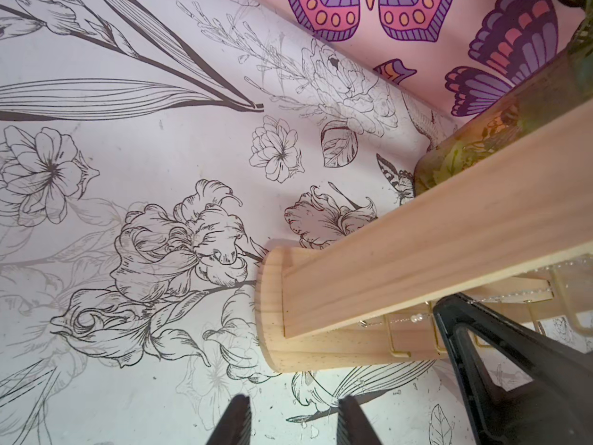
Operator: Find the distance between the spot at [476, 206] and the camera. No need to be exact.
Robot: Roughly 12 cm
Operator: From where this photo was taken, how far away is the spot at [157, 74]? No need to be exact.
Robot: Roughly 26 cm
Operator: Estimate the camera's range to the spot at [287, 28]. No need to be exact.
Robot: Roughly 36 cm
Operator: distance camera the spot at [148, 5]
No need to be exact.
Robot: Roughly 28 cm
Operator: What's the distance from my viewpoint to the spot at [580, 414]? No need to be exact.
Robot: Roughly 13 cm
Operator: is the spot at [171, 392] nearer to camera compared to the spot at [587, 418]
(yes/no)
Robot: No
Operator: Q: distance between the spot at [171, 392] and the spot at [580, 414]? No need to be exact.
Robot: Roughly 21 cm
